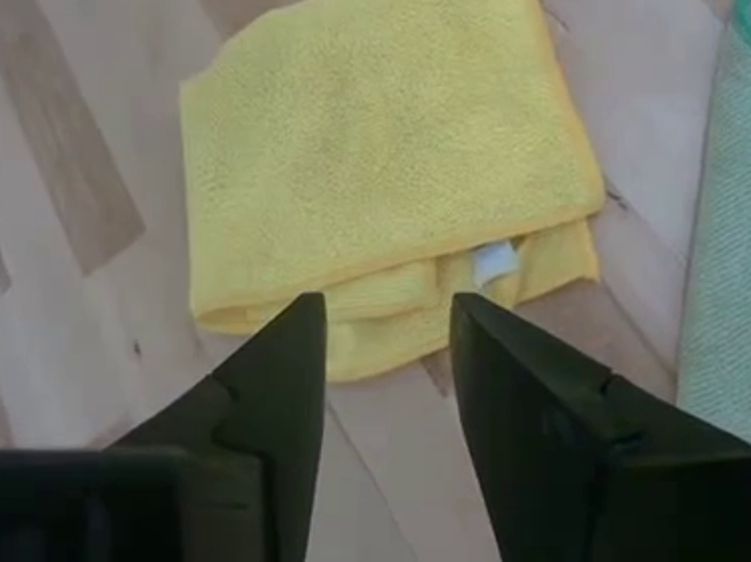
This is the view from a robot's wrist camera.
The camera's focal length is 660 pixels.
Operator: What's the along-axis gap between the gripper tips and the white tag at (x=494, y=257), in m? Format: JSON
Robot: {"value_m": 0.143}
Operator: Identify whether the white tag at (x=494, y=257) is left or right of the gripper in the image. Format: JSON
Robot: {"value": "right"}
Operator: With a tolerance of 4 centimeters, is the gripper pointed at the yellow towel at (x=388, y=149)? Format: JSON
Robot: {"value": true}
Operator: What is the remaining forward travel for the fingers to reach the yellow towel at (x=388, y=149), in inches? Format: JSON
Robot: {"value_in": 6.8}
